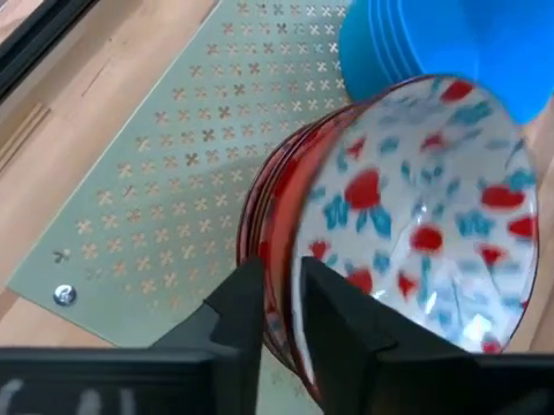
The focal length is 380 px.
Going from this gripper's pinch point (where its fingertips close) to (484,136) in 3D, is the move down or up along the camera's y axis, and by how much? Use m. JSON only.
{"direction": "up", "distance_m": 0.048}

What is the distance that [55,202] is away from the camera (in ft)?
0.933

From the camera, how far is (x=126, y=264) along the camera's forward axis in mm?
183

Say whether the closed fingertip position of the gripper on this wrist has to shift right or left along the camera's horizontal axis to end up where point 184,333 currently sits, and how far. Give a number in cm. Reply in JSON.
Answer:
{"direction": "left", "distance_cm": 1.9}

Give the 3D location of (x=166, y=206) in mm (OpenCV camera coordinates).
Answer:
(-58, 0, 194)

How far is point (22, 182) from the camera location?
0.275m

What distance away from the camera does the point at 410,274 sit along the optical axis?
0.161 metres

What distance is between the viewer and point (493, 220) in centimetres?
16.0

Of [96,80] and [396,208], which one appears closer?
[396,208]

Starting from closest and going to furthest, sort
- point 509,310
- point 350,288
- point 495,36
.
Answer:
point 350,288
point 509,310
point 495,36

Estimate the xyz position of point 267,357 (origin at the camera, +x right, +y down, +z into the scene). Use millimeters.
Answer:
(-6, 85, 210)

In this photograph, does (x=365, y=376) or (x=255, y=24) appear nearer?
(x=365, y=376)

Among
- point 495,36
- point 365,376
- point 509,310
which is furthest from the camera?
point 495,36

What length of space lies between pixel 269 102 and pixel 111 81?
16.7 centimetres

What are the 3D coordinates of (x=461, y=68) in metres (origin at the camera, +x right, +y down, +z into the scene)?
(0.113, -0.086, 0.238)

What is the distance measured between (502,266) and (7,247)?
12.45 inches

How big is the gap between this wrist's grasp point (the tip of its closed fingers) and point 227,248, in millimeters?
101

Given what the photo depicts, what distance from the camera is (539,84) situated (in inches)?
8.76

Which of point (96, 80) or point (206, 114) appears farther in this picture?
point (96, 80)

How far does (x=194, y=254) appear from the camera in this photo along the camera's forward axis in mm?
198

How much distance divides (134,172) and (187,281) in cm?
6.4

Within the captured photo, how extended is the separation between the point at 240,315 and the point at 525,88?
0.766ft

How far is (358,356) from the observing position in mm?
65

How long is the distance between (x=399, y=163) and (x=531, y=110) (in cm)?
11.4

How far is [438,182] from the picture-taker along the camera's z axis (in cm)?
16.4

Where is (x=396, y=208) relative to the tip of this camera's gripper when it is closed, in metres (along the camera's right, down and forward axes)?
(0.047, -0.020, 0.052)

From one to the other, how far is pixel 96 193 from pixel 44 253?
0.036m
